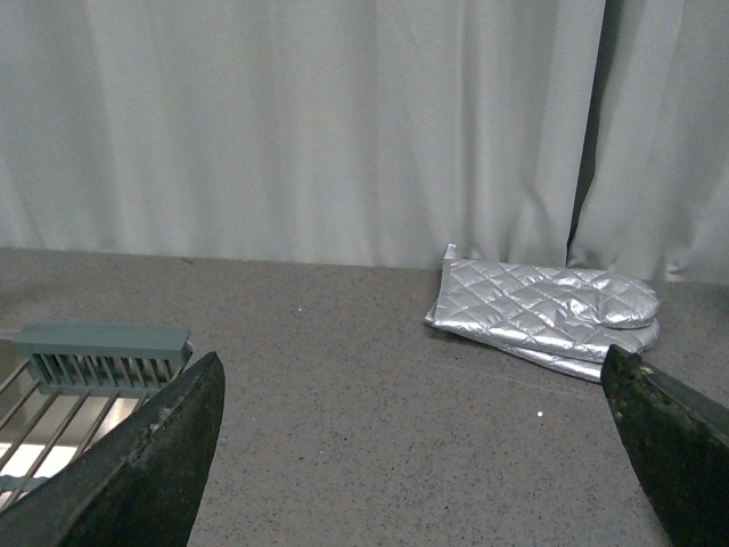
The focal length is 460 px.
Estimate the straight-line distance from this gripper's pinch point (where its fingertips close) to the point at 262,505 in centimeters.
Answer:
31.3

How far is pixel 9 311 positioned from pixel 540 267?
675mm

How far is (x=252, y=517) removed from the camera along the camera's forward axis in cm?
34.8

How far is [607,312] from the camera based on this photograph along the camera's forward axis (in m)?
0.523

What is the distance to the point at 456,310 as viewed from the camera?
52.2 cm

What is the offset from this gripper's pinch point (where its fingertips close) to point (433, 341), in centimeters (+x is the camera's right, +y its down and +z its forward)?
(7.2, 5.0, 42.8)

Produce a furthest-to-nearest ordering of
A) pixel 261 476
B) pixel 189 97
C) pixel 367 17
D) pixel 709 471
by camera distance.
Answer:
pixel 189 97 → pixel 367 17 → pixel 261 476 → pixel 709 471

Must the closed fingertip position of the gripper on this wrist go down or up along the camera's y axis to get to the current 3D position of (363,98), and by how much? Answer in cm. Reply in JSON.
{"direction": "up", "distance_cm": 23.9}

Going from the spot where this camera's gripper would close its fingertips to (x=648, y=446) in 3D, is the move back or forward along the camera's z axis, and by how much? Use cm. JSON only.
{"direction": "back", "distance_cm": 1.8}

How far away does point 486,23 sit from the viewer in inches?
19.49

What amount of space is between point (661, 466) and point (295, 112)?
1.813ft

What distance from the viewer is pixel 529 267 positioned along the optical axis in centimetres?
60.0

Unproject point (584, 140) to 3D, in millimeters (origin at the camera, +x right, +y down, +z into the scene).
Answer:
(272, -171, 557)

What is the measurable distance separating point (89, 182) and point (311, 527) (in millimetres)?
550

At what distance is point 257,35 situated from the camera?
519 millimetres

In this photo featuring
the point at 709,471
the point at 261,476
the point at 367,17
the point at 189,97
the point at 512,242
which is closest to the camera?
the point at 709,471

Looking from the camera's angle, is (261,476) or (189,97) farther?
(189,97)

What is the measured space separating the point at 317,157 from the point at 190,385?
53.2 centimetres

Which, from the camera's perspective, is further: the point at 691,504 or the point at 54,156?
the point at 54,156

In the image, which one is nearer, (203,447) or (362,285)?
(203,447)

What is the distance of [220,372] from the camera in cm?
9.9

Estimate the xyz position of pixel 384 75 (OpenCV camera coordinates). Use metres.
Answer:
(0.024, -0.238, 0.529)

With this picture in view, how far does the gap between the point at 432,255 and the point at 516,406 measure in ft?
0.851

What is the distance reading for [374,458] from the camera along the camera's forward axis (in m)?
0.395

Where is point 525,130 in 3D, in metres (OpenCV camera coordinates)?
(0.196, -0.182, 0.551)

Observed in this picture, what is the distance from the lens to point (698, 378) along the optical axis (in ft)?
1.609

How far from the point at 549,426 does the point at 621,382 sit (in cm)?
38.2
